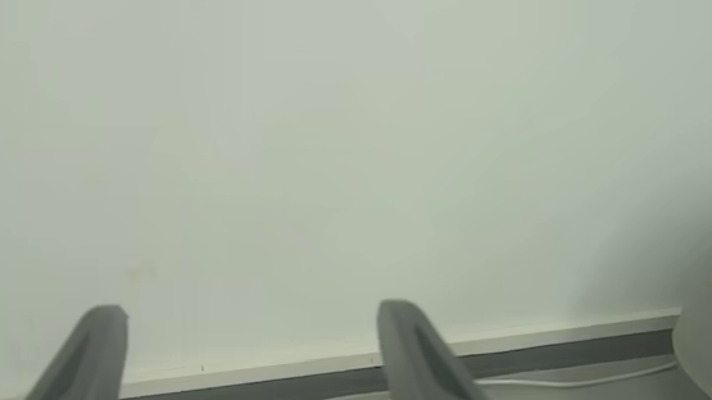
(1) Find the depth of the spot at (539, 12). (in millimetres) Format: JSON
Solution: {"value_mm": 629}
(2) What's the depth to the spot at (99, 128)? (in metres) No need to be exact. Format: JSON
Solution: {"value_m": 0.57}
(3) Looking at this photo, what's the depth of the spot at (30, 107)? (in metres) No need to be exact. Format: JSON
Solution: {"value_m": 0.54}
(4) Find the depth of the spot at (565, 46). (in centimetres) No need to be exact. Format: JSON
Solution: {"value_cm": 65}
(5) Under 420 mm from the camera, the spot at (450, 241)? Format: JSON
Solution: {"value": false}
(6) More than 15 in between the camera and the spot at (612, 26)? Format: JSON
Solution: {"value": true}
